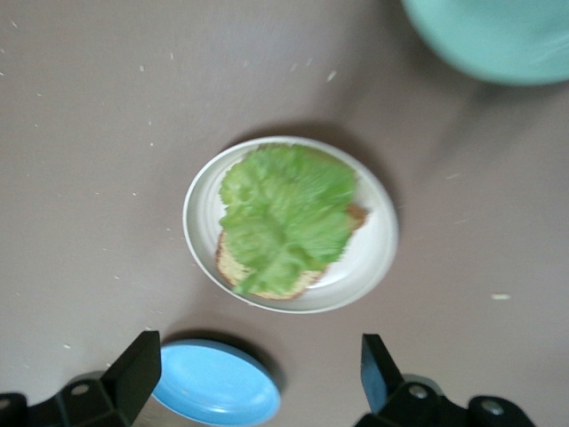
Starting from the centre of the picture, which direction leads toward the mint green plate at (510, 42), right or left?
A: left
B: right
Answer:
B
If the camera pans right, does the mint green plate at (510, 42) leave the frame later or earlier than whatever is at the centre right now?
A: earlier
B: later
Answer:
B
